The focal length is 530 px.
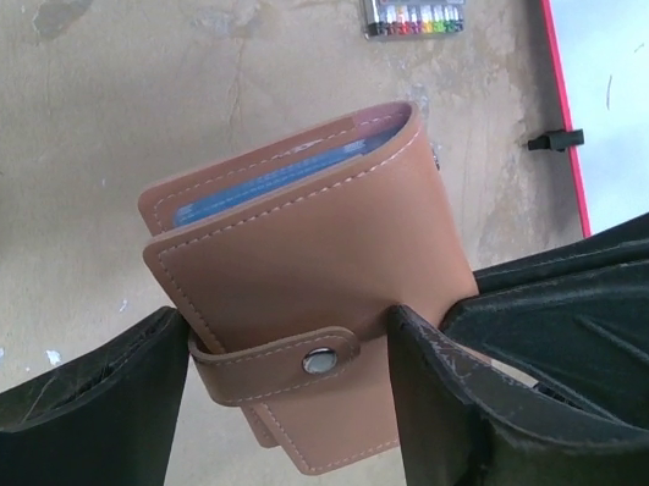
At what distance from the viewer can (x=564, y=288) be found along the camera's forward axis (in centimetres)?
14.5

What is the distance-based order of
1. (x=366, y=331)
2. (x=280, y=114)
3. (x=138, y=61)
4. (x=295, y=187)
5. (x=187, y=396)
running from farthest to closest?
(x=280, y=114)
(x=187, y=396)
(x=138, y=61)
(x=366, y=331)
(x=295, y=187)

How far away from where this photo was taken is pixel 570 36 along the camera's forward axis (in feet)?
1.413

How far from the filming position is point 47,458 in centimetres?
6.7

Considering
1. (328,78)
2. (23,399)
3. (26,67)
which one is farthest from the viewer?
(328,78)

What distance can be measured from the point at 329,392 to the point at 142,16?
0.202m

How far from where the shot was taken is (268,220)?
0.118 m

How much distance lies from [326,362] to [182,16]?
0.206 m

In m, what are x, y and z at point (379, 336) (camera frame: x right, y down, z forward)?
(0.015, 0.026, 0.146)

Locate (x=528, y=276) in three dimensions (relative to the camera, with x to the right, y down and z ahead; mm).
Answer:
(59, 10, 152)

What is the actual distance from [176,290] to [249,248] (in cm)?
2.0

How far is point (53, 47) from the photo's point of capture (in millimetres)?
225

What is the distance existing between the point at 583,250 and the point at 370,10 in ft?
0.794

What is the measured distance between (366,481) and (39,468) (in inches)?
12.82

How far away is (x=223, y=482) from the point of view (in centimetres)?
28.7

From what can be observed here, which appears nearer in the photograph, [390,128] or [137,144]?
[390,128]

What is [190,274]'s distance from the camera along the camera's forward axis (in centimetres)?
12.1

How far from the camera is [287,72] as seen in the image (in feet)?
0.994

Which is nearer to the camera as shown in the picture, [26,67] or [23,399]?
[23,399]

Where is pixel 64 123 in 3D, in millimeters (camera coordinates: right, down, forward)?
(-116, -53, 230)

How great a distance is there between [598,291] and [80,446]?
128 mm

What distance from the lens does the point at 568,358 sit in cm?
15.6

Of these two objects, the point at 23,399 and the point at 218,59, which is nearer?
the point at 23,399
